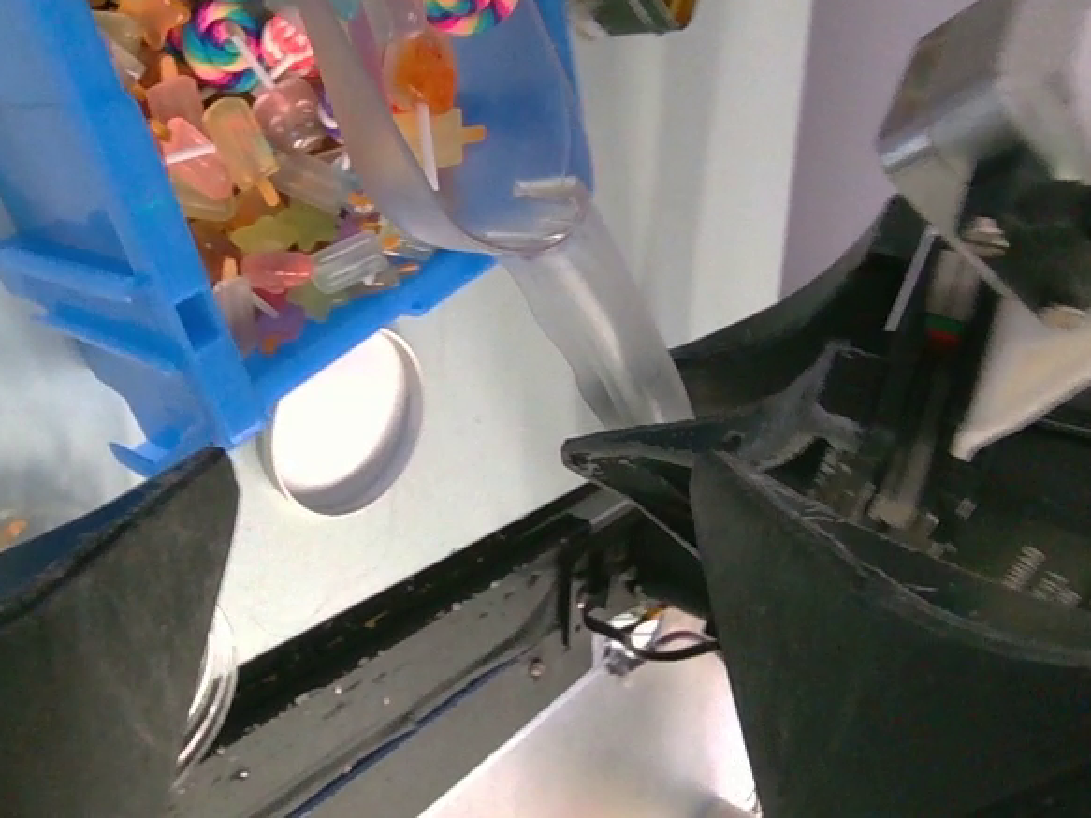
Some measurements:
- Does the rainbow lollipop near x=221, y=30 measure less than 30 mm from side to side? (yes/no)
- yes
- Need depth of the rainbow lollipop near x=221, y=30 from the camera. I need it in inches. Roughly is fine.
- ~9 in
